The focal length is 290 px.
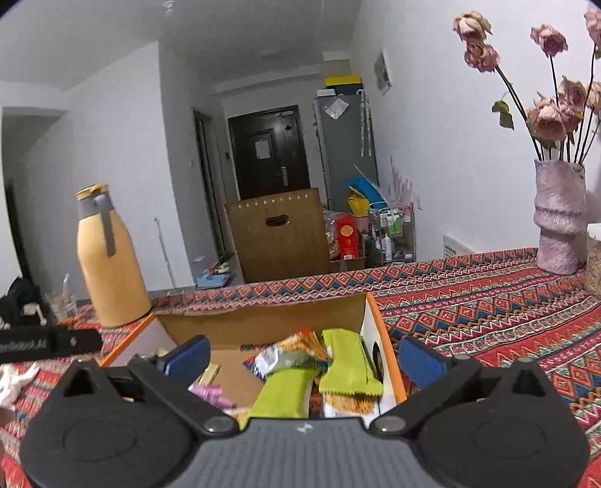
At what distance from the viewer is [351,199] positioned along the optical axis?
2617mm

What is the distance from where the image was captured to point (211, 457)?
4.2cm

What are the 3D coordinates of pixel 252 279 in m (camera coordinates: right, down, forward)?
(-0.194, 0.144, 1.165)

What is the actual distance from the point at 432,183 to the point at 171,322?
1.531 meters

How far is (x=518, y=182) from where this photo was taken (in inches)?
28.91

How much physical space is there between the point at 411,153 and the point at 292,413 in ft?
6.297

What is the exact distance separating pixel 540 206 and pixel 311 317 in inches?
20.79

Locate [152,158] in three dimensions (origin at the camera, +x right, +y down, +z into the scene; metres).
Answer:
(-1.443, -0.870, 2.521)

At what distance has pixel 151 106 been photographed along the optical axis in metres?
2.393

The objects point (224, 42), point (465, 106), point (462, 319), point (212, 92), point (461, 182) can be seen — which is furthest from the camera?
point (212, 92)

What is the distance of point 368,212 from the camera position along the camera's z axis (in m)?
2.256

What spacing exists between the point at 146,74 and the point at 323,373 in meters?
3.198

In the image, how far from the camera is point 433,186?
59.30 inches

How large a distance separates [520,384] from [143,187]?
120.93 inches

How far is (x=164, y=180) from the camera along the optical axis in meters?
2.578

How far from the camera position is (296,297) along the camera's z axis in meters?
0.557

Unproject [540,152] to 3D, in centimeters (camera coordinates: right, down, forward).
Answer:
(49.9, -20.7, 43.6)

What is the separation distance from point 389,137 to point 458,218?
125.3 centimetres

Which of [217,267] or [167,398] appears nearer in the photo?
[167,398]

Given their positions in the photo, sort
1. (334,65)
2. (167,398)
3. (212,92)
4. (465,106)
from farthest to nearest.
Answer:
(212,92), (334,65), (465,106), (167,398)

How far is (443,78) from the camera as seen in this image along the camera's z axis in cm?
107.3

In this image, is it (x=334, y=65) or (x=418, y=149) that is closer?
(x=418, y=149)

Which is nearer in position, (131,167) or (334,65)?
(131,167)
